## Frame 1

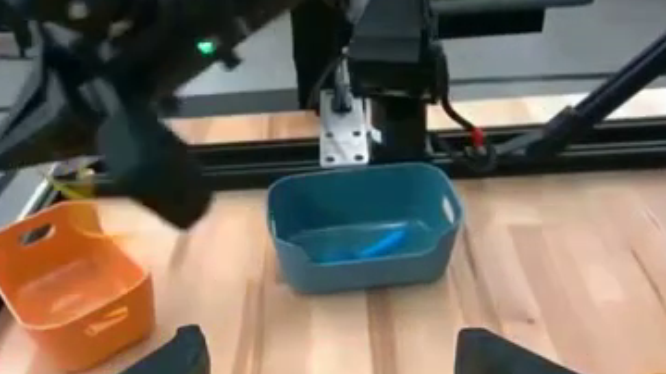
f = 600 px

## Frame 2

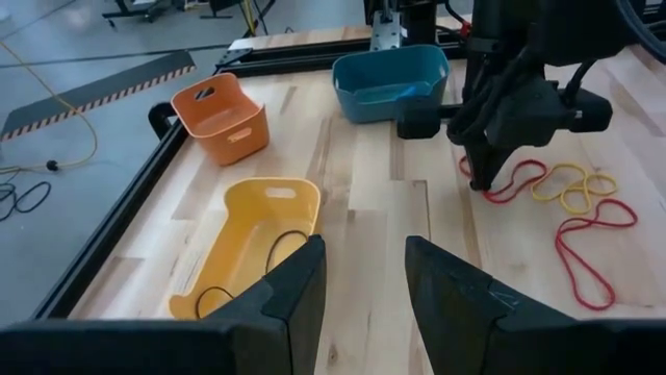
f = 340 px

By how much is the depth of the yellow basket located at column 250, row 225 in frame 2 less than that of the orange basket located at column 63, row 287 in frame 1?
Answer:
0.162m
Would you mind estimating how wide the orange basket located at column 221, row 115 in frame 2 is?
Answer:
roughly 0.110m
